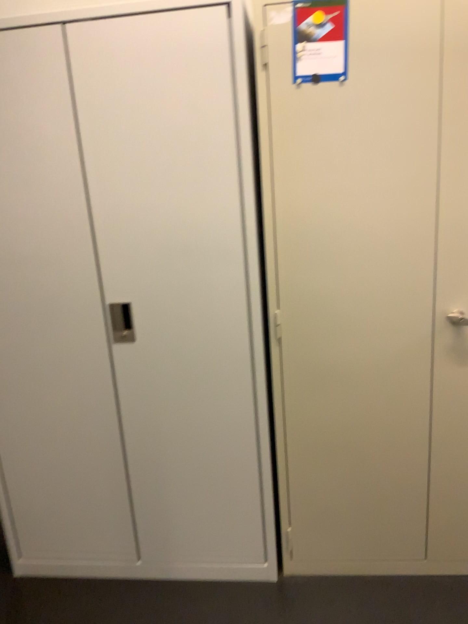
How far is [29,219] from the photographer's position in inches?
63.4

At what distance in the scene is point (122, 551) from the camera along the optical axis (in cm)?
190

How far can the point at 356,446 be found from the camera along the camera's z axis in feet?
5.71

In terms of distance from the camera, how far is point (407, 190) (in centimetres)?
151

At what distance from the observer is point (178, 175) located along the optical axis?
1.52 m

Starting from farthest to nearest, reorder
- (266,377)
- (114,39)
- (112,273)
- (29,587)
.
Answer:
1. (29,587)
2. (266,377)
3. (112,273)
4. (114,39)

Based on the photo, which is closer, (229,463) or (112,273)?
(112,273)

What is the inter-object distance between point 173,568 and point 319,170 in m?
1.46

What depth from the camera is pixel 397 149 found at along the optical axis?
4.85 ft

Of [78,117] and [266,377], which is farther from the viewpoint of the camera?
[266,377]

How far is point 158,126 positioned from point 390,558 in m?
1.63

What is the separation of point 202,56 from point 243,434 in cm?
116

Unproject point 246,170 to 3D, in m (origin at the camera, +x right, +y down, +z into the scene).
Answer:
(0.04, -0.39, 1.51)

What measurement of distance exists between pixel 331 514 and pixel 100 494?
2.69 feet

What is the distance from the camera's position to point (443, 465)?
1740 millimetres

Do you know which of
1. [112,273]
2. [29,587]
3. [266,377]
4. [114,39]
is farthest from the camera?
[29,587]

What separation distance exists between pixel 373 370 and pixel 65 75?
127cm

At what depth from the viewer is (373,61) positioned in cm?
142

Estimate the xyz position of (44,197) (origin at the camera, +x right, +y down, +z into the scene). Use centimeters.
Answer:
(-58, -33, 159)

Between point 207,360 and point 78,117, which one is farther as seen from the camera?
point 207,360

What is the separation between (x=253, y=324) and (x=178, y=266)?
1.07ft

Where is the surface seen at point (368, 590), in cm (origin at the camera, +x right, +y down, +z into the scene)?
(47, 99, 181)

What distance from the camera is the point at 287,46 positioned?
1433mm
